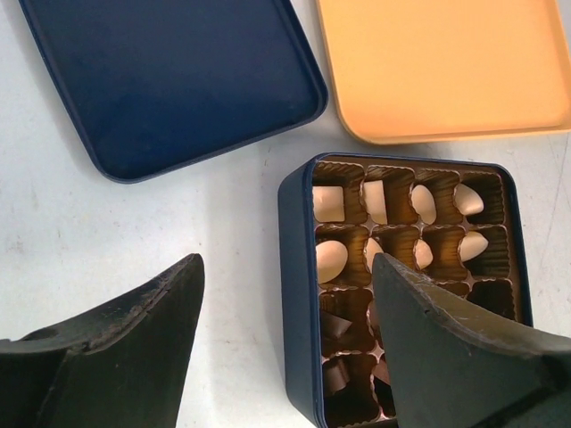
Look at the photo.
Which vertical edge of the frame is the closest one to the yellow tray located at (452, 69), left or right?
right

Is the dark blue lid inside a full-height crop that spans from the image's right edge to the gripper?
no

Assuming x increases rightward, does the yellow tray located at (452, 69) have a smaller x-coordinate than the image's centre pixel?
no

